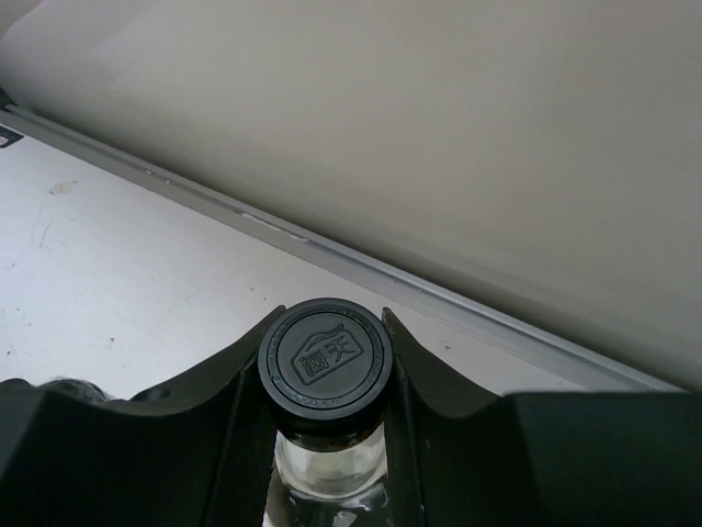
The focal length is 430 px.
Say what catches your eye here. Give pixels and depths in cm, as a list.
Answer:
- red-labelled bottle (326, 358): 9.6 cm

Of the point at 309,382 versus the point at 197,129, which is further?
the point at 197,129

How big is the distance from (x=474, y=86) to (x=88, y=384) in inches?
12.33

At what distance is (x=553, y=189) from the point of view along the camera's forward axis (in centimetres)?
31.7

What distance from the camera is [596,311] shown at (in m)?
0.371

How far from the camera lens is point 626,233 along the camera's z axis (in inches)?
12.19

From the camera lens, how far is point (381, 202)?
0.418 meters

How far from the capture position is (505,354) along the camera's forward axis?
1.226ft

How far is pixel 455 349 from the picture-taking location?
375 millimetres

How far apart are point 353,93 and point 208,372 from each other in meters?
0.311

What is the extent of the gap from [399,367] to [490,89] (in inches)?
10.24

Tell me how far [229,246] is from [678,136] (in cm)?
39.4

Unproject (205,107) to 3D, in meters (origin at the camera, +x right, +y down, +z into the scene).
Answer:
(-0.157, -0.175, 0.459)

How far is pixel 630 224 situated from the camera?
11.97 inches

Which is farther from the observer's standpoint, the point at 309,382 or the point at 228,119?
the point at 228,119

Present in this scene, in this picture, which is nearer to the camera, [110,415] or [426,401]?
[110,415]

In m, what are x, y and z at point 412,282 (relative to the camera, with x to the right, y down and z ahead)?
(0.062, 0.013, 0.434)

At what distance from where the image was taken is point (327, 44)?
13.13 inches
